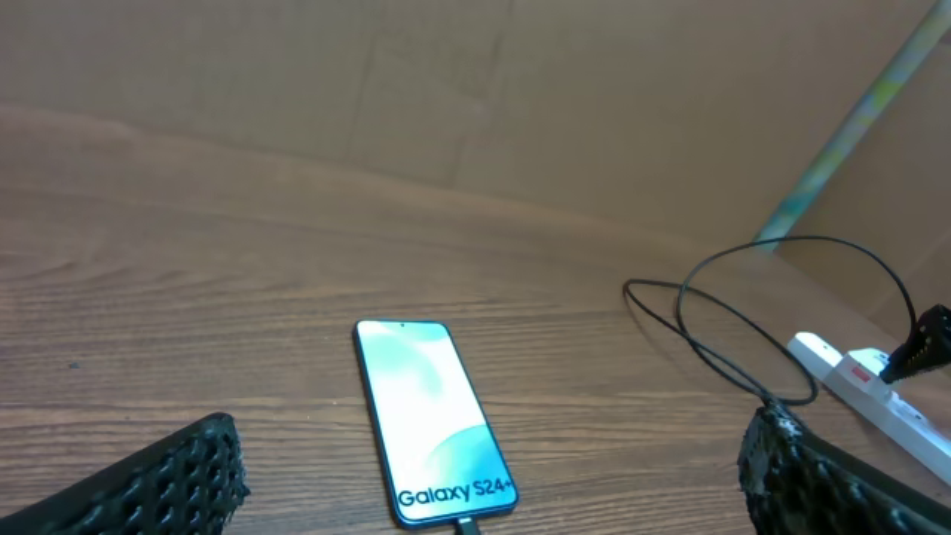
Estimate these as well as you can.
Is the phone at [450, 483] less than 18 in away from the gripper tips or not? Answer: Yes.
